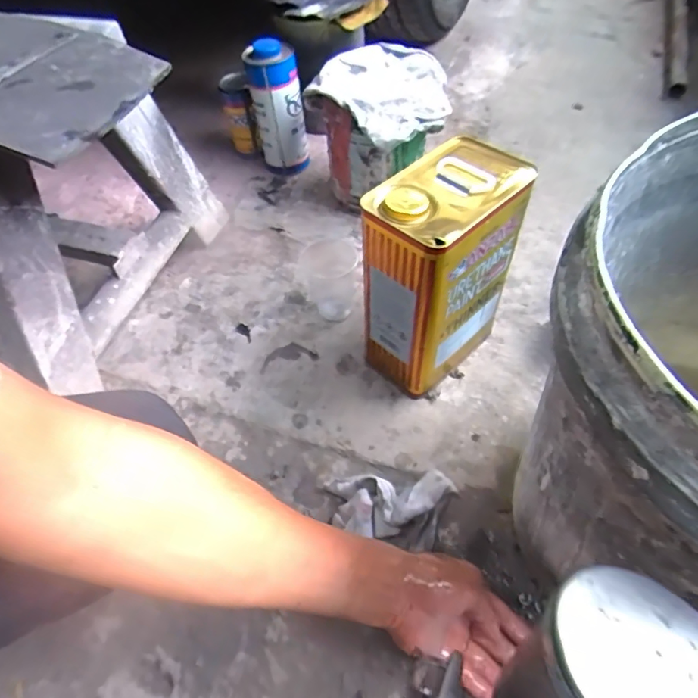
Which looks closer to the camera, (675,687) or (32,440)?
(675,687)

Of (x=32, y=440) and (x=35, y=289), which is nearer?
(x=32, y=440)

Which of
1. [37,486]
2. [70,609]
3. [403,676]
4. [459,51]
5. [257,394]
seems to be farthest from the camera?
[459,51]

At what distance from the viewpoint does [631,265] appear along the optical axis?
395 millimetres

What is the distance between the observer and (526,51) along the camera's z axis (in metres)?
1.15

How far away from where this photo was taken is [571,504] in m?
0.34

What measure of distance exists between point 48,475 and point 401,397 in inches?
17.30

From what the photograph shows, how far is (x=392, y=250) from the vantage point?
1.563 feet

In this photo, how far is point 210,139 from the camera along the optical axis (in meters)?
1.02

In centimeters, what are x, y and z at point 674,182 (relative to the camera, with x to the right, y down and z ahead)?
(22.3, -11.5, 34.1)

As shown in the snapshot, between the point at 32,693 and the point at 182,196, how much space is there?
618 millimetres

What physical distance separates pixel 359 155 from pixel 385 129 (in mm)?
71

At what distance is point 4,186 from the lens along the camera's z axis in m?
0.48

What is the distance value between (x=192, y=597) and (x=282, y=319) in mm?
465

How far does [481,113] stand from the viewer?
1.02m

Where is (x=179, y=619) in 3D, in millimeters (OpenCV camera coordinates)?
(-173, 277, 509)

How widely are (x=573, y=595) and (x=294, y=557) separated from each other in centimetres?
18.4

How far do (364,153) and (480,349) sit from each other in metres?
0.34

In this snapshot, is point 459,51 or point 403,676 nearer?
point 403,676

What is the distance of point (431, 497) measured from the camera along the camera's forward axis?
507 mm

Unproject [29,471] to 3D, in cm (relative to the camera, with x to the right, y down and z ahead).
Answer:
(-15.8, 6.1, 24.6)

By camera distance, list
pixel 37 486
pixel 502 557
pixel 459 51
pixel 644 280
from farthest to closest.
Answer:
pixel 459 51 → pixel 502 557 → pixel 644 280 → pixel 37 486

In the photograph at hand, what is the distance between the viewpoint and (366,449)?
594 mm
